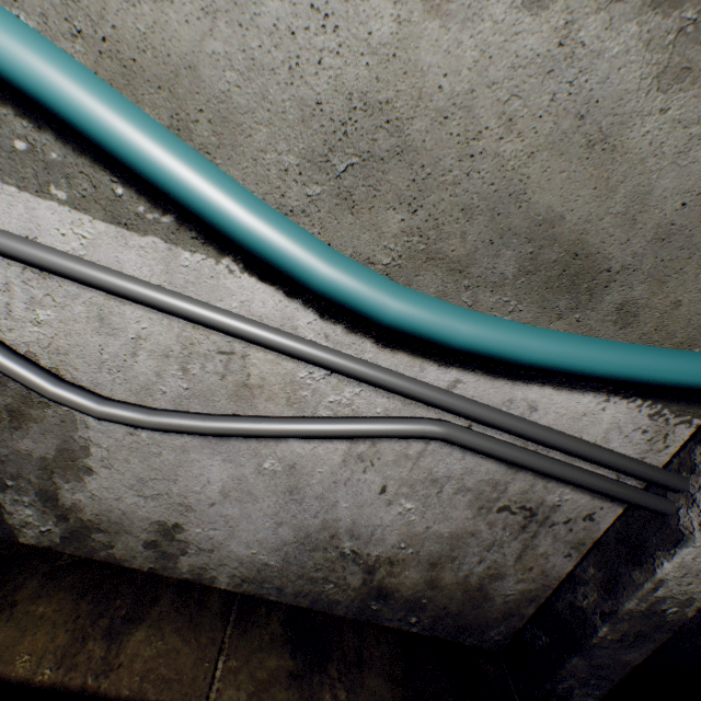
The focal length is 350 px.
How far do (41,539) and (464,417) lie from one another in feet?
5.29

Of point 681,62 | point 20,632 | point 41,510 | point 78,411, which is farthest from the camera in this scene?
point 41,510

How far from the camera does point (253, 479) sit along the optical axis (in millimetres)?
1247

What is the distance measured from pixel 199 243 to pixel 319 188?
35 cm

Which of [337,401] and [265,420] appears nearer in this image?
[265,420]

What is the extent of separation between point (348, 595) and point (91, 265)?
153 centimetres

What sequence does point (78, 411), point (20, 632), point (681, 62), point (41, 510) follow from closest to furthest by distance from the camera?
point (681, 62) → point (78, 411) → point (20, 632) → point (41, 510)

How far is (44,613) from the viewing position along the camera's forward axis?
1159 millimetres

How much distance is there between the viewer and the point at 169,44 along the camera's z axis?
2.54ft

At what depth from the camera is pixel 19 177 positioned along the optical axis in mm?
876

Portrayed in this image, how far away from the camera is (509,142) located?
2.81ft

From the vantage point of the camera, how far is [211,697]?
113 centimetres

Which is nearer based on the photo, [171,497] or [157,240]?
[157,240]

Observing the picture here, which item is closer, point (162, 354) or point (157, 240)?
point (157, 240)

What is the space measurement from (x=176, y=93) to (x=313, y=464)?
43.9 inches

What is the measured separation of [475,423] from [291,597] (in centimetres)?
108

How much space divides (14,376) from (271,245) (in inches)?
32.2

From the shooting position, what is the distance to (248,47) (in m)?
0.78

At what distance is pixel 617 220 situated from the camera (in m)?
0.93

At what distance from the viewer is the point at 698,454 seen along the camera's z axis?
1185mm

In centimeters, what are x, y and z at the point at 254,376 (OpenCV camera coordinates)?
(-30, 8, 110)

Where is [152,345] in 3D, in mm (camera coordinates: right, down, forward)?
(-593, -15, 1051)

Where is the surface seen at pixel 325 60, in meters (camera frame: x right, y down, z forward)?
(-0.06, -0.65, 0.79)
